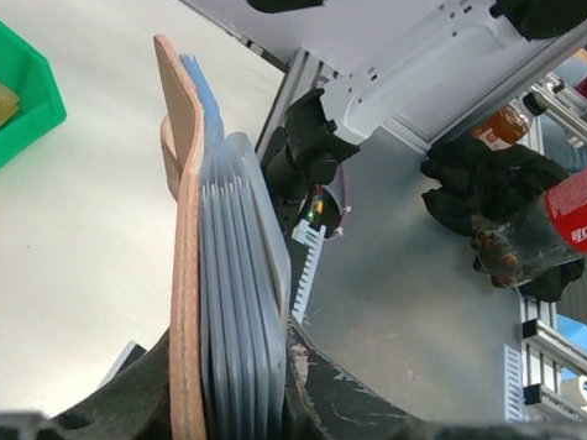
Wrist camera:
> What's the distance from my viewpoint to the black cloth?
around 33.6 inches
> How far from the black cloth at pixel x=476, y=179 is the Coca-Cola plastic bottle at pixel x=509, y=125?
around 5.0 inches
